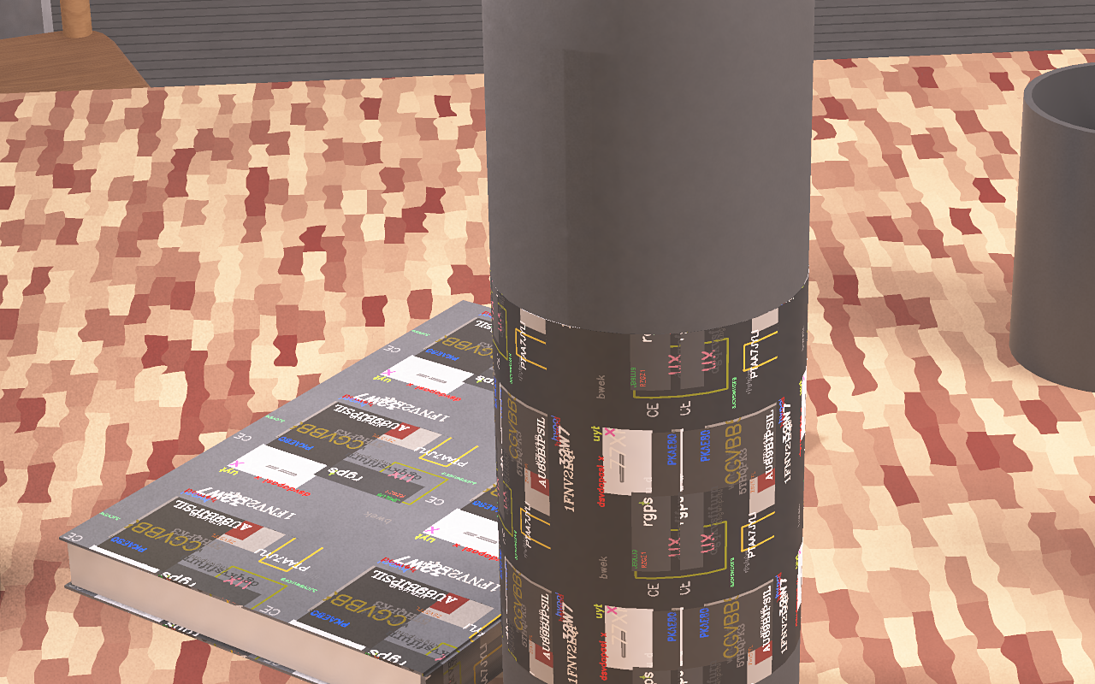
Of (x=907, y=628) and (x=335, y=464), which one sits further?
(x=335, y=464)

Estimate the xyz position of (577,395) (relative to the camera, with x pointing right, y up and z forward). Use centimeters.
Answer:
(0.8, -1.4, 73.8)

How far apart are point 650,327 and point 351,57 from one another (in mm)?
3285

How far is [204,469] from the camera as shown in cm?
94.9

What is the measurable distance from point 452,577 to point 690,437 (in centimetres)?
16.5

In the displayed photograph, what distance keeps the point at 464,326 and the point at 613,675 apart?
0.983ft

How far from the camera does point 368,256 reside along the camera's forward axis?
1159 millimetres

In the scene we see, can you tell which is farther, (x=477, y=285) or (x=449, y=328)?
(x=477, y=285)

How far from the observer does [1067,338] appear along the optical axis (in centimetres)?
102.9

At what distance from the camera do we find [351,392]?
1000 mm

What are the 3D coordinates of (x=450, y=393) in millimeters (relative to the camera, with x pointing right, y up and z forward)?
(-35, -19, 998)

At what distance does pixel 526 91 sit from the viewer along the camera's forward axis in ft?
2.330

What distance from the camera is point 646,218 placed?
710 mm

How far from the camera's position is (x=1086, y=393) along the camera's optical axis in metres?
1.031

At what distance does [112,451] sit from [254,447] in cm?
7.0

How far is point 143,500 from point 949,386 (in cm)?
30.9

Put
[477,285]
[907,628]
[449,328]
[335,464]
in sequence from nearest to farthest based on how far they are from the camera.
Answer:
[907,628], [335,464], [449,328], [477,285]

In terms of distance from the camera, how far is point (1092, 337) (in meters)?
1.023

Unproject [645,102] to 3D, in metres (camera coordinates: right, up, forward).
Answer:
(0.025, 0.060, 0.696)

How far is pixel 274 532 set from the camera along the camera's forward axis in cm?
90.9

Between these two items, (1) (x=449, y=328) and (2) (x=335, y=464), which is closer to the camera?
(2) (x=335, y=464)

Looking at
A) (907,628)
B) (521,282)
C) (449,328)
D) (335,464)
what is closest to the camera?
(521,282)

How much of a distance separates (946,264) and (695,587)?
0.413 m
